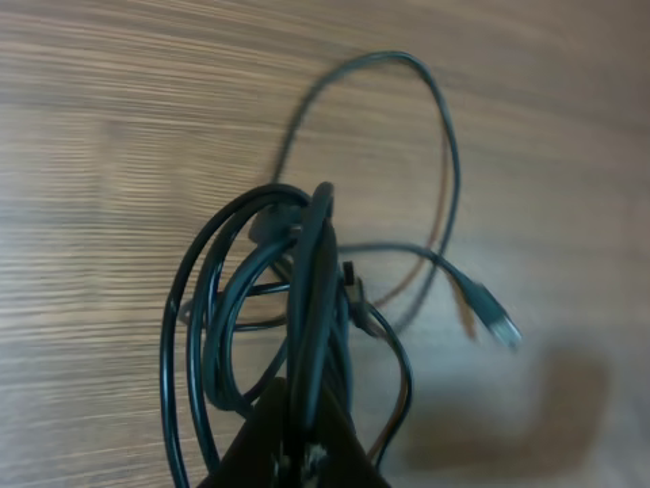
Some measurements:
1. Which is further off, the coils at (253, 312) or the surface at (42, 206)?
The coils at (253, 312)
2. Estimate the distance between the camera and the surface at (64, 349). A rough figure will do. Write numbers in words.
Eighteen centimetres
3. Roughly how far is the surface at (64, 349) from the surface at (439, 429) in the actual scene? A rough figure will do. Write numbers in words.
Twenty-one centimetres
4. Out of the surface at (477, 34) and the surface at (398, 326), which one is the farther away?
The surface at (477, 34)
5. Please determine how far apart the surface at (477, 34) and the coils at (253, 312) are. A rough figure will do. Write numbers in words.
Twenty-four centimetres
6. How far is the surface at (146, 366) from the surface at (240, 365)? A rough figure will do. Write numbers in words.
Four centimetres
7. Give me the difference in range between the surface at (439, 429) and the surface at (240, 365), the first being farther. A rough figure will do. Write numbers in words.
Five centimetres
